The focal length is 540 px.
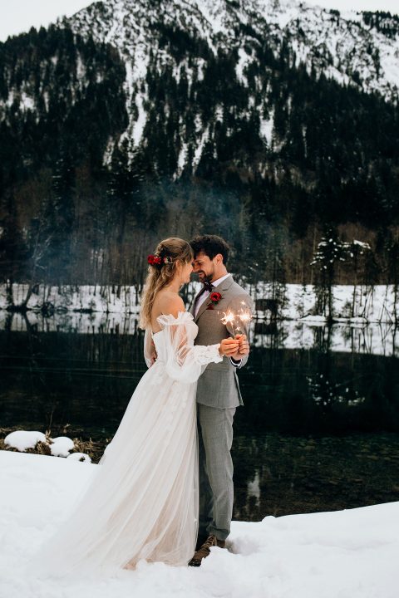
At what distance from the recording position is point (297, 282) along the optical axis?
64.0 m

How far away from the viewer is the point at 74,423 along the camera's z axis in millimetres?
12594

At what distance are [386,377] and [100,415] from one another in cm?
1218

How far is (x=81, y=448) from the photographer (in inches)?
405

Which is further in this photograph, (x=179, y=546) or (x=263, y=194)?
(x=263, y=194)

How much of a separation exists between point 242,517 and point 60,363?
583 inches

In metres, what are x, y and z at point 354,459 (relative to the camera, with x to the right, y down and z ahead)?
(3.15, 3.27, 10.93)

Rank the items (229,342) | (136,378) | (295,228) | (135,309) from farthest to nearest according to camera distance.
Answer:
(295,228), (135,309), (136,378), (229,342)

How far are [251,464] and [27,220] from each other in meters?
56.8

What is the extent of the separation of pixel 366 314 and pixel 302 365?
114 ft

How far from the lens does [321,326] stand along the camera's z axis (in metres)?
48.3

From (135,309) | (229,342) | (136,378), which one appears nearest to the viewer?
(229,342)

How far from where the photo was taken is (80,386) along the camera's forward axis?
17.1 metres

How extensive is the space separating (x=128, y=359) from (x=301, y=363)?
7.60 metres

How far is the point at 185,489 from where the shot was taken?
13.5ft

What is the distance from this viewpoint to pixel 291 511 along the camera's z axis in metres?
8.09

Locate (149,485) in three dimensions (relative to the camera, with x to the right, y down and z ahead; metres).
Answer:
(-0.38, 1.39, 4.02)

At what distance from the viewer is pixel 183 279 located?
427cm

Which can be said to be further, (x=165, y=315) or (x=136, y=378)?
(x=136, y=378)

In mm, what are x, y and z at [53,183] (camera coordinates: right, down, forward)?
(-18131, -14412, 66875)

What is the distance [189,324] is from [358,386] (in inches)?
637

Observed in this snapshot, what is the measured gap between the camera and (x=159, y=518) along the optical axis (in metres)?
4.05

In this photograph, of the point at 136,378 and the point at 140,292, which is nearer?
the point at 136,378
